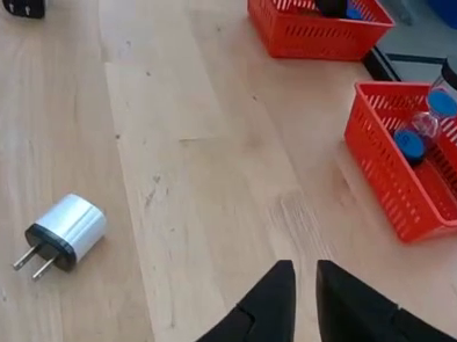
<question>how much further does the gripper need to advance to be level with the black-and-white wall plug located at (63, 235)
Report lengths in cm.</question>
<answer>approximately 9.6 cm</answer>
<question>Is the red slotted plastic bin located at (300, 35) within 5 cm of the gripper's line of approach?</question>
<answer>no</answer>
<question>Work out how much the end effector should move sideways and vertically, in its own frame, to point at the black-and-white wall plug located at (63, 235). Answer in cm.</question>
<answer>12.7 cm left and 3.1 cm down</answer>
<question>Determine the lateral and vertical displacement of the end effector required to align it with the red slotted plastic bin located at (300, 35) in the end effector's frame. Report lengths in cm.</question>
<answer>2.2 cm right and 9.2 cm up</answer>
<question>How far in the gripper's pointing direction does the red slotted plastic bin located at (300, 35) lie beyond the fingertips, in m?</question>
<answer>approximately 0.339 m</answer>
